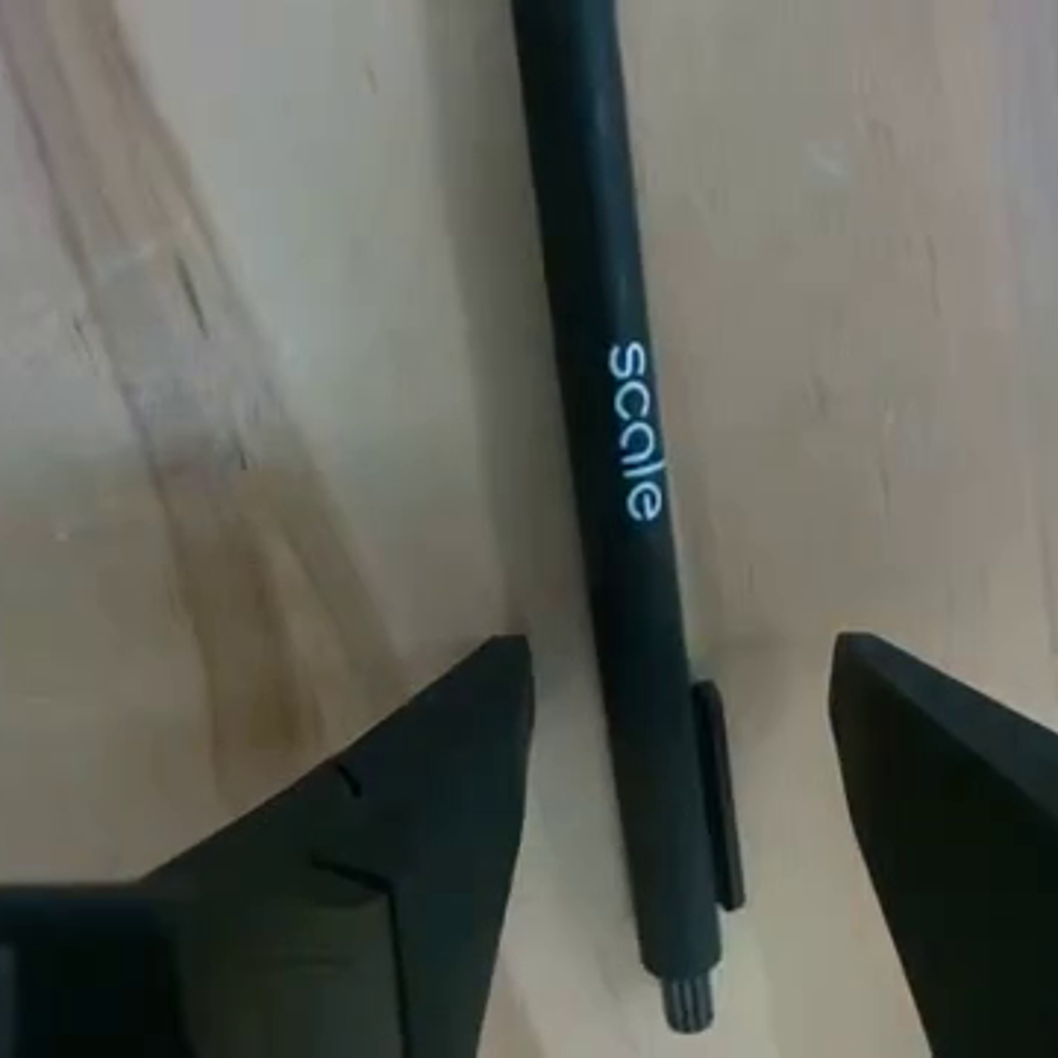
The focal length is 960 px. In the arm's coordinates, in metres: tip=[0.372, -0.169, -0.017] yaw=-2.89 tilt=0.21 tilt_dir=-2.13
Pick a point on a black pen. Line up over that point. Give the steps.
Black pen: at (662, 709)
Spot straight below the gripper: (704, 693)
Offset right in the picture ≈ -0.006 m
Offset up in the picture ≈ 0.001 m
Picture right, in the arm's axes = (cos(yaw), sin(yaw)) = (cos(-2.89), sin(-2.89)) = (-0.969, -0.249)
Picture up, in the arm's axes = (-sin(yaw), cos(yaw)) = (0.249, -0.969)
Move = offset right × picture right + offset up × picture up = -0.006 × (-0.969, -0.249) + 0.001 × (0.249, -0.969) = (0.006, 0.001) m
Target = tip + move = (0.372, -0.169) + (0.006, 0.001) = (0.378, -0.168) m
Length of the move = √(0.006² + 0.001²) = 0.006 m
Already lined up (within 0.02 m)? 0.006 < 0.02, so yes
